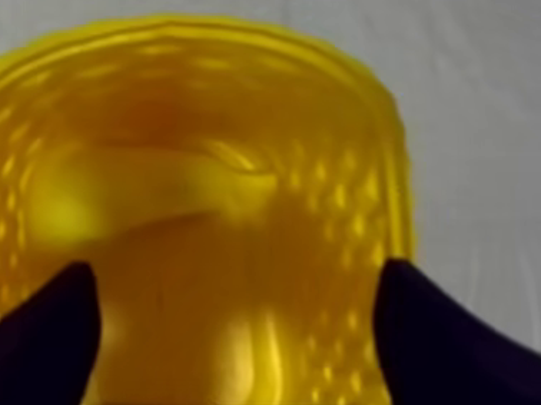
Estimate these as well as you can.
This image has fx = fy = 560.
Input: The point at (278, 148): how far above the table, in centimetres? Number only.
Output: 3.3
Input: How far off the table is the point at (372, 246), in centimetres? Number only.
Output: 7.6
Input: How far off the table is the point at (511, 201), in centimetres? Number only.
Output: 0.0
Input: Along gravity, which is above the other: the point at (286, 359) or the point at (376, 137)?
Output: point at (376, 137)
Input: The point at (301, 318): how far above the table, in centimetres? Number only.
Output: 2.5
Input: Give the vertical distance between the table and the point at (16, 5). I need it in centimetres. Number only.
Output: 0.0
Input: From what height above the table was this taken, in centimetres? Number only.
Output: 29.1
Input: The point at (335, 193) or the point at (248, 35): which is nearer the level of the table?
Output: point at (335, 193)
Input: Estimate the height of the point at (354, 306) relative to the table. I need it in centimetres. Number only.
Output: 6.2
